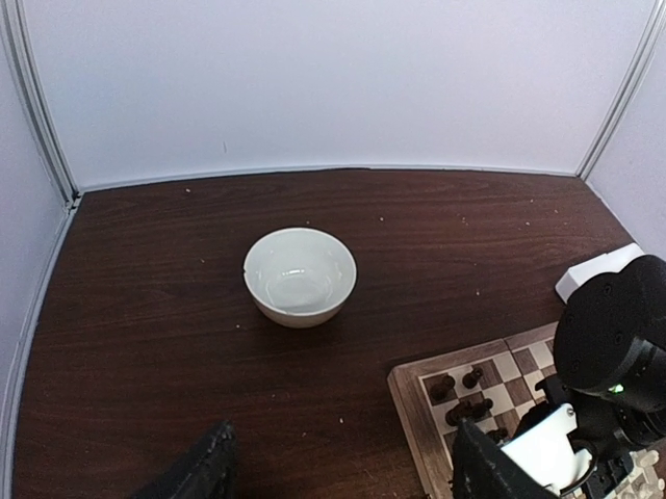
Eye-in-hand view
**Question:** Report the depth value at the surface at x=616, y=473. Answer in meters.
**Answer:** 0.162m

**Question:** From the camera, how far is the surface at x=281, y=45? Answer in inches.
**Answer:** 17.6in

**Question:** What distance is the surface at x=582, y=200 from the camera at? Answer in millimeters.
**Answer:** 674mm

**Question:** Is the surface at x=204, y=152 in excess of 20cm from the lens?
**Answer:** Yes

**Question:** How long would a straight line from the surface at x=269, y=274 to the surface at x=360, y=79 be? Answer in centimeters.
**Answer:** 35.4cm

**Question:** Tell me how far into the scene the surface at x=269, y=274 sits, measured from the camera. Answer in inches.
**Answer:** 15.2in

